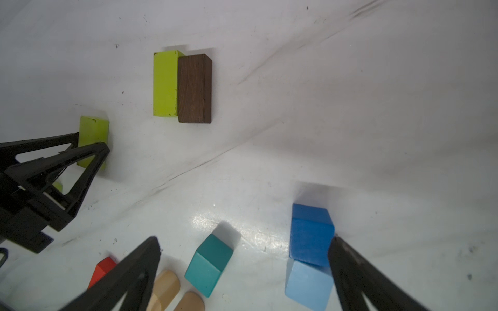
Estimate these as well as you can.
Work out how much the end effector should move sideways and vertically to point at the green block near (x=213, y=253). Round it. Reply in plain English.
Needs 3 centimetres to the left and 7 centimetres down to point at the green block near (x=213, y=253).
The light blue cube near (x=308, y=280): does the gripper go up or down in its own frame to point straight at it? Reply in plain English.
To aim directly at the light blue cube near (x=308, y=280), the end effector must shift, in its own frame, down.
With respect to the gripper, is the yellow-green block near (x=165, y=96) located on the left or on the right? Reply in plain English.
Left!
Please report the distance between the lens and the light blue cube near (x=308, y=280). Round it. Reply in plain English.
Roughly 13 centimetres from the viewpoint.
